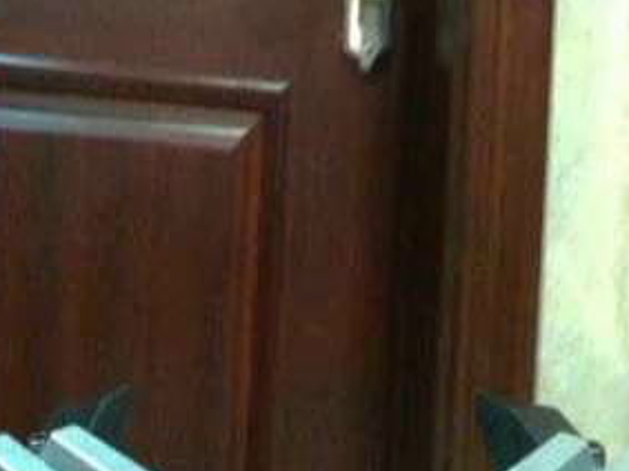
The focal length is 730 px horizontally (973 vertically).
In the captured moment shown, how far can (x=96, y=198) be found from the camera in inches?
26.01

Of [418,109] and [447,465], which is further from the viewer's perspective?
[418,109]

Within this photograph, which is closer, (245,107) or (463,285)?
(463,285)

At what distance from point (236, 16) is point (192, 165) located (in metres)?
0.113

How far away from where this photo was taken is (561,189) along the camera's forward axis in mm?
627

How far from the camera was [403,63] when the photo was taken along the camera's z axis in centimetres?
69.9

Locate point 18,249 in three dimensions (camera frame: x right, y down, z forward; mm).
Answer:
(-270, 10, 651)

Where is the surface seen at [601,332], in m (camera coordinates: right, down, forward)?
(0.244, 0.061, 0.643)

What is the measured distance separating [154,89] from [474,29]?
0.288 m

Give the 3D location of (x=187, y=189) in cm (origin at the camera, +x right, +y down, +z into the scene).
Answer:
(-11.9, -3.3, 67.5)

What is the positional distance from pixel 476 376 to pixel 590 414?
11.6 cm

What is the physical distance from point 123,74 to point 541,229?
1.244 feet

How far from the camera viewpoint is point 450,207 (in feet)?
2.008

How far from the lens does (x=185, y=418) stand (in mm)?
690

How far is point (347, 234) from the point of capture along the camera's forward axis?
0.703 metres

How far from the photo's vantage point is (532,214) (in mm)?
601

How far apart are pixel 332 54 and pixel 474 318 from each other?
0.230 metres

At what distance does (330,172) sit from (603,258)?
246 millimetres

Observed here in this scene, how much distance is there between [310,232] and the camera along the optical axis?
69.7cm

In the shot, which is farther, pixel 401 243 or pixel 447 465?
pixel 401 243

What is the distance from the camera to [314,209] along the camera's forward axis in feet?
2.284
